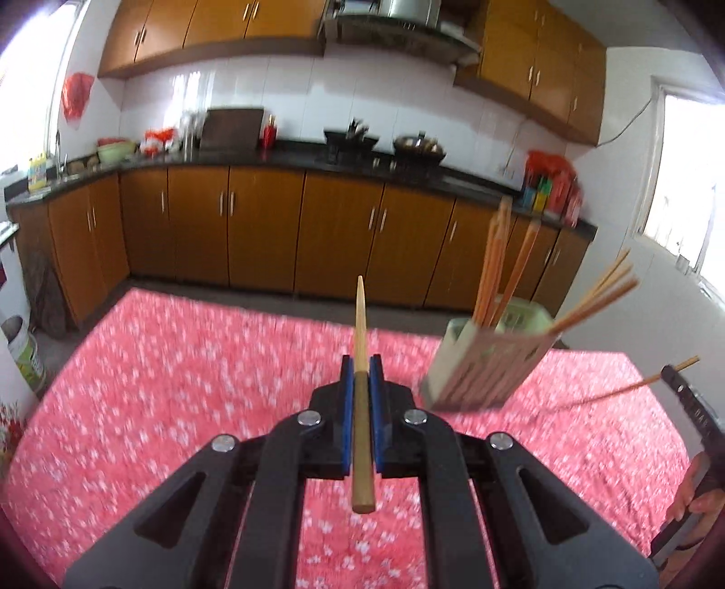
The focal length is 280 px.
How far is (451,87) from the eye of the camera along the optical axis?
1434 millimetres

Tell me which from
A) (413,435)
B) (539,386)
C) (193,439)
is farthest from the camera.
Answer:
(539,386)

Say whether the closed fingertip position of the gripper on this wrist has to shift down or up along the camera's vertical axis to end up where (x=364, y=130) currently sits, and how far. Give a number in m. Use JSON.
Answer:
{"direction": "up", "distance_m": 0.856}

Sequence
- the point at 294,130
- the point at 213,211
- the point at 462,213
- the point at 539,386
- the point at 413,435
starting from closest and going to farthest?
1. the point at 413,435
2. the point at 539,386
3. the point at 213,211
4. the point at 462,213
5. the point at 294,130

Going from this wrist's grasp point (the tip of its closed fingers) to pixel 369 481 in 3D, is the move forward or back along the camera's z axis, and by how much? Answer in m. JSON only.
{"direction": "back", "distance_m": 0.065}

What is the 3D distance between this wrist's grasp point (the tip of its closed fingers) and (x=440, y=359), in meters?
0.214

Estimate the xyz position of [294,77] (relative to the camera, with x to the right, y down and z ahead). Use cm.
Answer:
(-43.4, -140.9, 135.1)

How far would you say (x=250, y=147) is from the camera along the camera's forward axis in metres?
1.515

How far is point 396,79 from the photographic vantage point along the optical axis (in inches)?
55.40

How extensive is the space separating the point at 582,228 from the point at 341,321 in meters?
1.811

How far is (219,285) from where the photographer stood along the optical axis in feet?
5.034

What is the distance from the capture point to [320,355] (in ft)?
1.234

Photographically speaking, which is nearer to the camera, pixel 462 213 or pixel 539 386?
pixel 539 386

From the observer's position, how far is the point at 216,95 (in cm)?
133.6

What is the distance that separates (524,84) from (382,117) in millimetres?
974

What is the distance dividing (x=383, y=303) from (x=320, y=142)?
1.120m

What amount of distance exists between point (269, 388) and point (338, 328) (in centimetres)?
15.6

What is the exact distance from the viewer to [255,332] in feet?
1.266

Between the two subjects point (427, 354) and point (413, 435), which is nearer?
point (413, 435)

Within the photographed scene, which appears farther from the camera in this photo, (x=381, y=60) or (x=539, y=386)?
(x=381, y=60)

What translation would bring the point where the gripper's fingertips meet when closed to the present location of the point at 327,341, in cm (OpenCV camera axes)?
(-5.0, 3.2, 27.1)

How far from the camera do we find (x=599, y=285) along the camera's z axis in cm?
21.3

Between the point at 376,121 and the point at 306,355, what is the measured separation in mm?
1710

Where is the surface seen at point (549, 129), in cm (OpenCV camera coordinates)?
(149.8, -132.1, 153.6)

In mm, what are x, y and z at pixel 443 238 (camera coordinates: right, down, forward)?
(440, -309, 1432)

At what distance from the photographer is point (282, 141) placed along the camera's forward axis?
1.564 metres

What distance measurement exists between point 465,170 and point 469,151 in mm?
149
